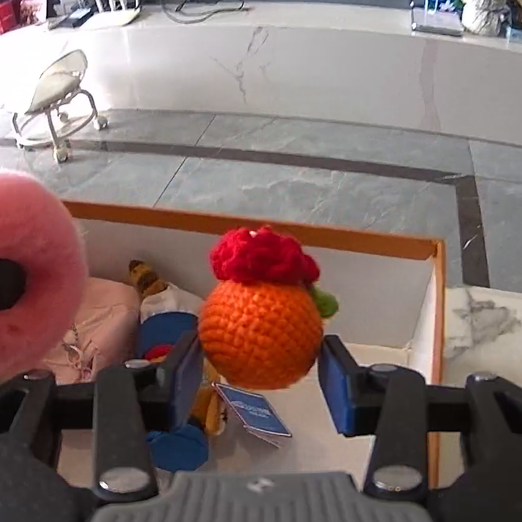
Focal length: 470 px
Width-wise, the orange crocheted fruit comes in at 3.4 centimetres.
